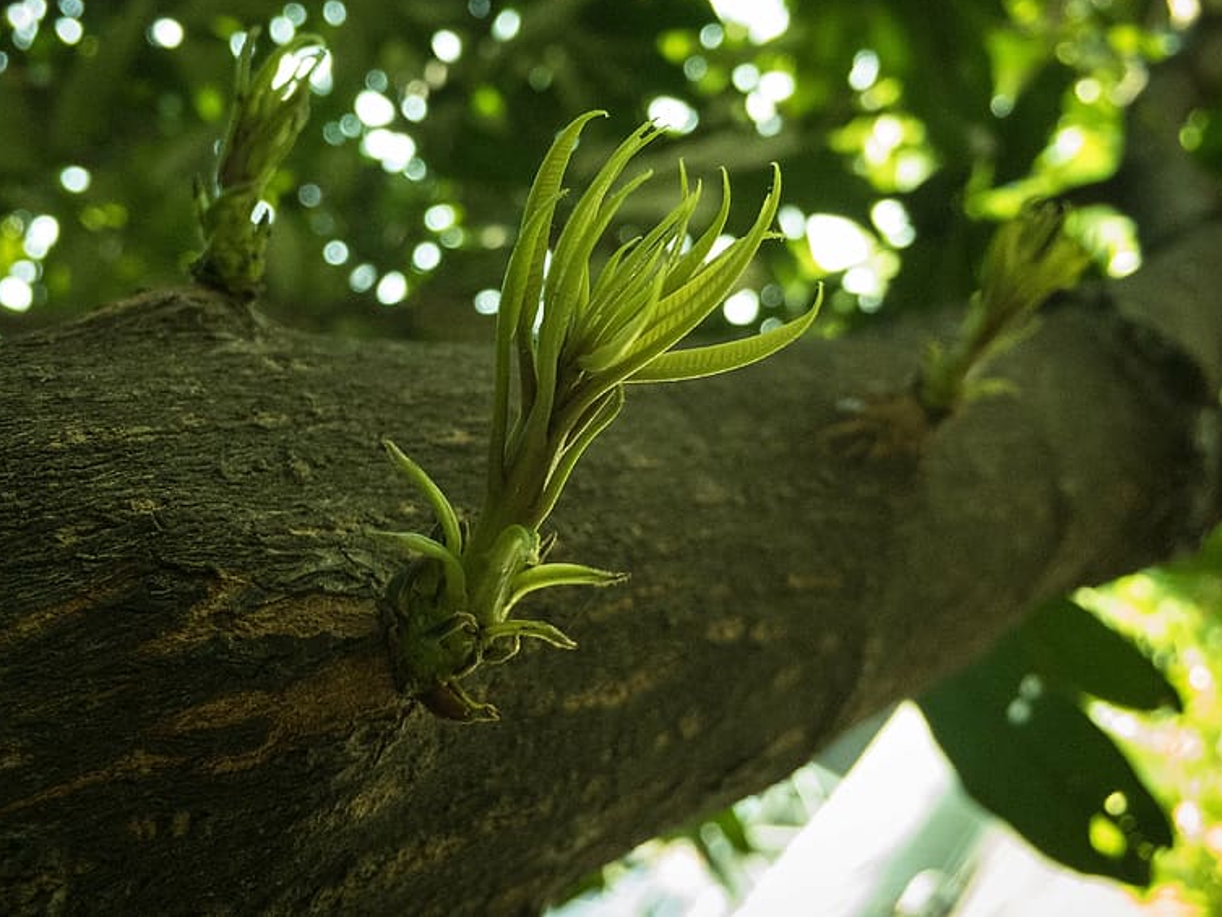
**Question:** Whats the length of the emerging sprout at pixel (565, 404)
**Answer:** 9 cm.

**Question:** How far does the camera sit from the emerging sprout at pixel (565, 404)?
**Answer:** 28 cm.

**Question:** closest to cam between the green leaf at pixel (1045, 760) and the narrow pointed leaf at pixel (700, 292)?
**Answer:** The narrow pointed leaf.

**Question:** Measure how far the green leaf at pixel (1045, 760) and the narrow pointed leaf at pixel (700, 292) are from each other.
**Answer:** 39 cm.

